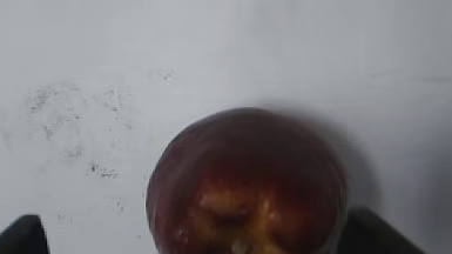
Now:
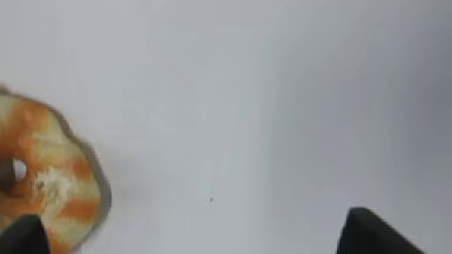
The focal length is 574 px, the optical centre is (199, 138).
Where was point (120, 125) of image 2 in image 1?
out of view
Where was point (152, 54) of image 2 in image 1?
out of view
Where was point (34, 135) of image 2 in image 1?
out of view
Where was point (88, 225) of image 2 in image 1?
out of view
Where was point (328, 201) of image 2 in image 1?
out of view
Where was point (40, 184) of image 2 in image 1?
out of view
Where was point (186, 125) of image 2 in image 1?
out of view
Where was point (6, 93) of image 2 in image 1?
out of view
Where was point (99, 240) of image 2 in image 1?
out of view
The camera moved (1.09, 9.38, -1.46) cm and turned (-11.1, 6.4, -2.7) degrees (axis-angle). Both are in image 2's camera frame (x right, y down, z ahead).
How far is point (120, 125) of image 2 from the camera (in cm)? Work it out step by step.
In image 1: out of view, so can't triangulate
Estimated depth ≈ 29.4 cm
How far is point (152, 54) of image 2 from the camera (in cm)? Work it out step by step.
In image 1: out of view, so can't triangulate
Estimated depth ≈ 28.1 cm
